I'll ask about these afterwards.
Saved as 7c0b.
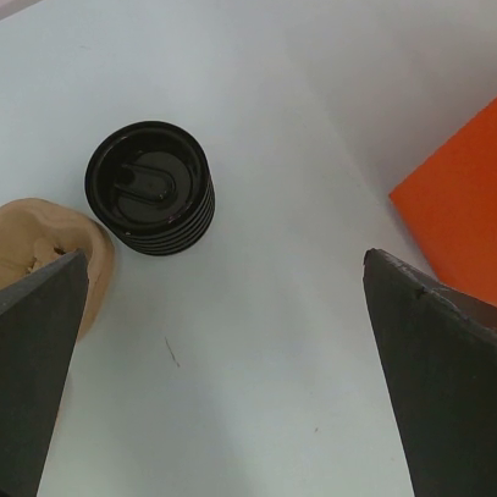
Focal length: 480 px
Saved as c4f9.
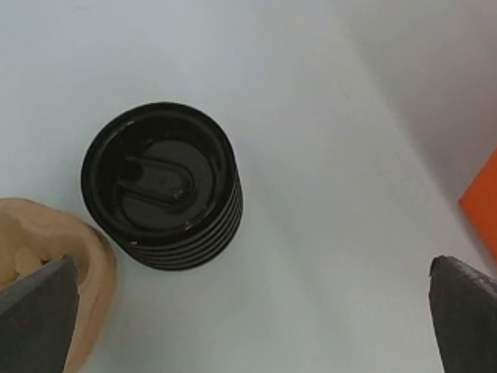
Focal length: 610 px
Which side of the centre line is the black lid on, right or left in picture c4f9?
Left.
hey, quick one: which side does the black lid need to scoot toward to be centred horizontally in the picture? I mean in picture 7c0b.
Right.
